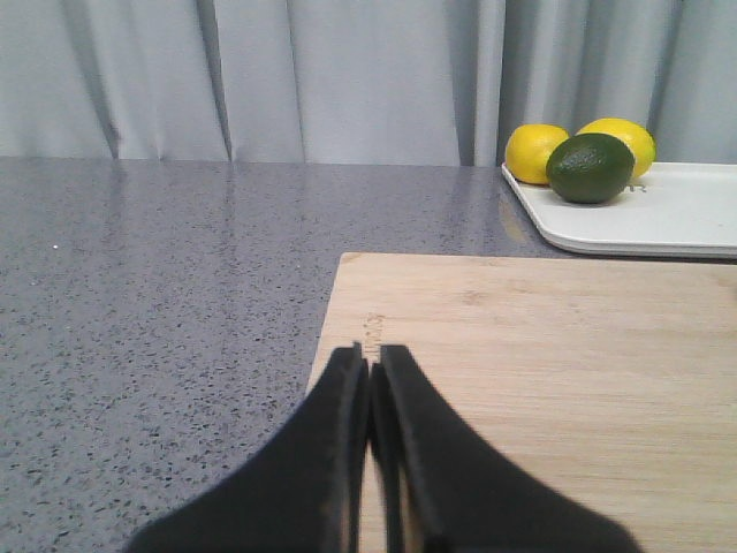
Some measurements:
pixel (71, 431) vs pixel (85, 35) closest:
Pixel (71, 431).
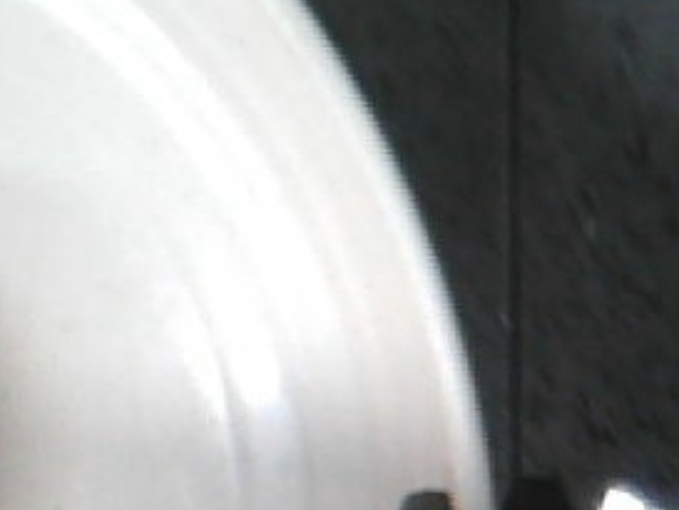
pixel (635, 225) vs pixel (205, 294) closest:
Pixel (205, 294).
